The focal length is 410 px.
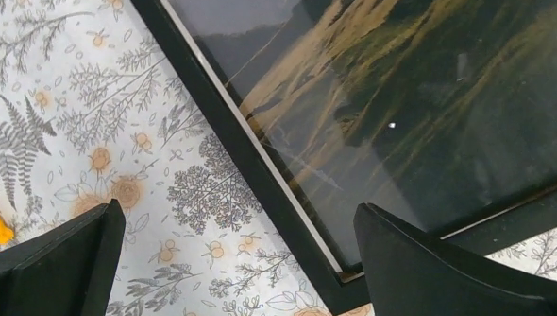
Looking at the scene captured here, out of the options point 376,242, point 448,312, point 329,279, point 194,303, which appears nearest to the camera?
point 448,312

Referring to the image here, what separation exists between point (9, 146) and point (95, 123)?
0.307ft

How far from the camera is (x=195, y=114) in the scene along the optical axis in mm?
347

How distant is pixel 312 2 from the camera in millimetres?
310

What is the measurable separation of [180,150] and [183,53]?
0.083 meters

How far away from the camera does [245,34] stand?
1.061ft

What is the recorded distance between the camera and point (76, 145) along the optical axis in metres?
0.359

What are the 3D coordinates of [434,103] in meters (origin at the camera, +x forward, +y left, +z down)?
(0.308, -0.114, -0.040)

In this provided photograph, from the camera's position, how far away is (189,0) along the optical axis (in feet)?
1.102

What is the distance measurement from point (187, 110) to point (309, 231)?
0.145m

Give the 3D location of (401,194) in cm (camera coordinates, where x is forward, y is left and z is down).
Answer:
(31.9, -9.3, 2.8)

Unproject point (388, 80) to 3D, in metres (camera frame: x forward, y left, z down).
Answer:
(0.309, -0.081, -0.057)

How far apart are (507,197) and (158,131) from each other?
0.280 metres

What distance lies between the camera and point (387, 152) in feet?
1.037

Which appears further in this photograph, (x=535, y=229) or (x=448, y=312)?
(x=535, y=229)

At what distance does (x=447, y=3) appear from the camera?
0.298 m

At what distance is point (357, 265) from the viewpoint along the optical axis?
1.080ft

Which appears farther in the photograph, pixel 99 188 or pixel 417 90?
pixel 99 188

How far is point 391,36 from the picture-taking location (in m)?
0.304

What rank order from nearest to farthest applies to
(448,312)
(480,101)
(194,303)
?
(448,312) → (480,101) → (194,303)

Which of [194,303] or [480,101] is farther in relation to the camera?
[194,303]

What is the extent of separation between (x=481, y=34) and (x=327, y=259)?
20.3cm

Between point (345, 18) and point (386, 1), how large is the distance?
31 millimetres
